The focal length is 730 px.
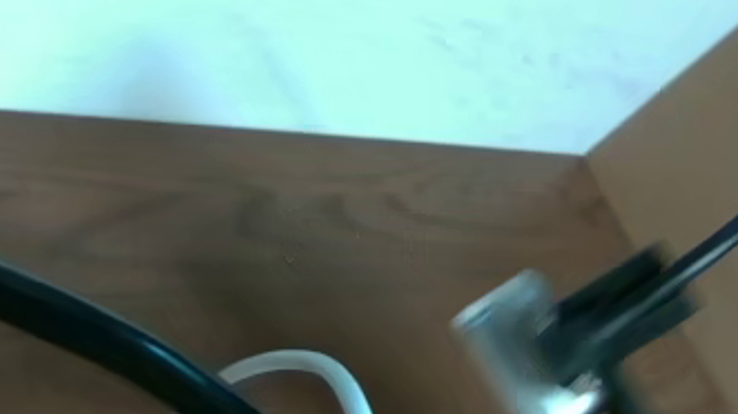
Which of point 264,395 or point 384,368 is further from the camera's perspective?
point 384,368

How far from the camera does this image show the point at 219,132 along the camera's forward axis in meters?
0.589

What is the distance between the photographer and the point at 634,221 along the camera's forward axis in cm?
90.1

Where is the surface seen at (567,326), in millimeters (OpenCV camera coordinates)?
(48, 29, 175)

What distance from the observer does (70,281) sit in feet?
1.436

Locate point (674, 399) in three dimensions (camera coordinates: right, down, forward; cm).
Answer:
(32.7, 20.7, 76.0)

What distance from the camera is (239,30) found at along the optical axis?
508mm

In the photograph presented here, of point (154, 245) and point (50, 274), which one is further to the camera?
point (154, 245)

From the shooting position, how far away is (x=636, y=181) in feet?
2.950

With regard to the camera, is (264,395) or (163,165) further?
(163,165)

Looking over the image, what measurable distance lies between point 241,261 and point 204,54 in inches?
5.86

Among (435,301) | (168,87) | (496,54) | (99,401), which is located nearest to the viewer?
(99,401)

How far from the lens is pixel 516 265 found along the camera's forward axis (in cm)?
72.7

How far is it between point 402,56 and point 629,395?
18.59 inches

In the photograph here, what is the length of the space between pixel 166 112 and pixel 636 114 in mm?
599

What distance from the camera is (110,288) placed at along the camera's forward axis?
17.73 inches

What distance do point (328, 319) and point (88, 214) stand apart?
0.609 ft

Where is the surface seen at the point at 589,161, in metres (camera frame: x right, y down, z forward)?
(0.289, -0.059, 0.948)

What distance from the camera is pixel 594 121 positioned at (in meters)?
0.885

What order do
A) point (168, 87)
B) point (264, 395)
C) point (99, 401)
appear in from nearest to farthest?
point (99, 401) → point (264, 395) → point (168, 87)

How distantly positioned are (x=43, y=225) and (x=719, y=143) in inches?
28.09

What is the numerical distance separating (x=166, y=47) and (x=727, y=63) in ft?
2.076

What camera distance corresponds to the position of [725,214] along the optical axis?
2.696 ft
